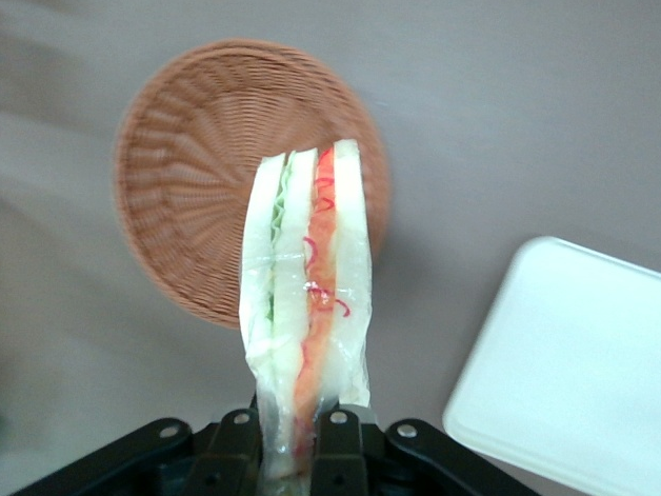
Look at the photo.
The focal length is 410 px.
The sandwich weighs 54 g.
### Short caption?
Gripper holding a wrapped sandwich

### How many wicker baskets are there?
There is one wicker basket.

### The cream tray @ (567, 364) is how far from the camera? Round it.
around 45 centimetres

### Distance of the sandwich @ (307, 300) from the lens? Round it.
around 14 centimetres

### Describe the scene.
A black gripper holds a sandwich in clear wrapping, with white bread and green and orange-red fillings. Behind it, a round brown wicker basket sits on a grey surface. A white tray with rounded corners is partly visible on the right.

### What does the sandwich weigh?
54 g

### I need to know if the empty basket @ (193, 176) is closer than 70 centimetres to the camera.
yes

